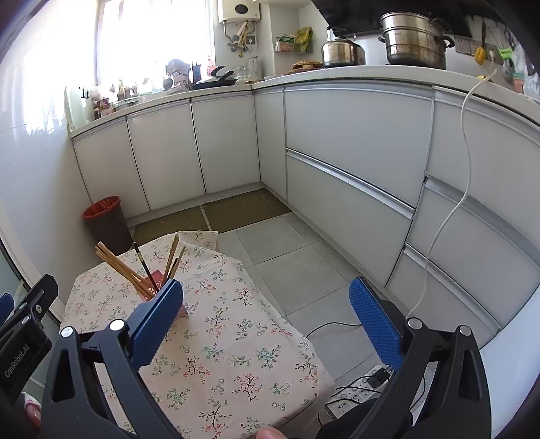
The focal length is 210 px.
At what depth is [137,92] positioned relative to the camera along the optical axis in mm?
1208

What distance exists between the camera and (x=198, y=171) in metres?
1.239

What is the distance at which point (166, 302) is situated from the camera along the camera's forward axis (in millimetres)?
90

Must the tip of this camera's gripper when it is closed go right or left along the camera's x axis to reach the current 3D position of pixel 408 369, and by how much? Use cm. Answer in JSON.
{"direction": "right", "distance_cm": 4.4}

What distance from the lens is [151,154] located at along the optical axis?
104.7cm

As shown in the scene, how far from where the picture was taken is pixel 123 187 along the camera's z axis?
1.058 metres

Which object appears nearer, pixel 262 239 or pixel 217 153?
pixel 262 239

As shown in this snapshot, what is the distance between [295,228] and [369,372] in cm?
79.3

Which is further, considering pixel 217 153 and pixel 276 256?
pixel 217 153

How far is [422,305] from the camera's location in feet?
1.511

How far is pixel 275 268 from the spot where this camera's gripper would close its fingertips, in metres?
0.764

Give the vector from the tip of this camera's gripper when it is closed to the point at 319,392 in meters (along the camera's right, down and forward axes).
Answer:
(0.091, 0.255, 0.132)

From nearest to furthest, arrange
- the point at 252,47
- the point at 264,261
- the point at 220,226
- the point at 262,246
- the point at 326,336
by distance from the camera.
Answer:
the point at 326,336 < the point at 264,261 < the point at 262,246 < the point at 220,226 < the point at 252,47

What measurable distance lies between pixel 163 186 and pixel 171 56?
119.2 cm

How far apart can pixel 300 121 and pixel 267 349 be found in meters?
0.831

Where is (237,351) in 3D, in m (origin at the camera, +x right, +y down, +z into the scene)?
(-0.056, 0.246, 0.344)

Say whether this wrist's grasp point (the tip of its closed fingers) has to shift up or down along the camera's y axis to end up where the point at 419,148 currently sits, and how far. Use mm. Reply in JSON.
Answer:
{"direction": "up", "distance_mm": 219}

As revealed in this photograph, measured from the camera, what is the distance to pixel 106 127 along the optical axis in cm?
82.8

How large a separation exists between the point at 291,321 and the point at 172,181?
1053 millimetres

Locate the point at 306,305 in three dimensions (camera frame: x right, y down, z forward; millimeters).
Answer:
(147, 299, 705)

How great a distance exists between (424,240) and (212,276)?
576mm

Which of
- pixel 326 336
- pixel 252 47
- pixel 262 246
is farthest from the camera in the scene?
pixel 252 47

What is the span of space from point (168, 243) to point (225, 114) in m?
0.882

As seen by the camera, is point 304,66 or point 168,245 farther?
point 304,66

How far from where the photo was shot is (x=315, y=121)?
72.5 cm

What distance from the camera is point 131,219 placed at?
1186 millimetres

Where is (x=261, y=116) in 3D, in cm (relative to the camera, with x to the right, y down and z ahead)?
(-2.9, -64.5, 113.9)
